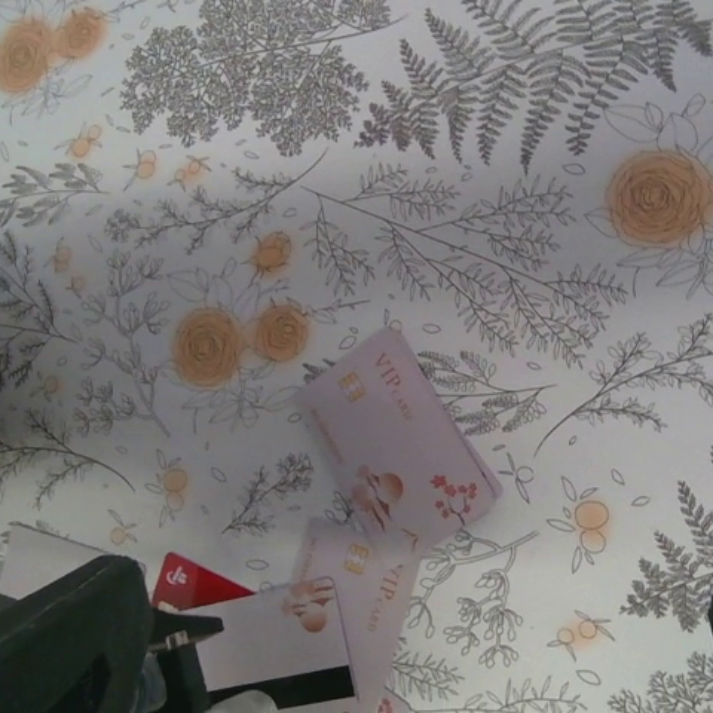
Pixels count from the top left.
To crop this photo so the red card seen at 190,587 stays in but the pinkish card seen at 418,482 is cut off, which side should I trim from, left or right?
Right
Left or right: which direction should I push the red card seen at 190,587 to widen its gap from the photo's centre line?
Left
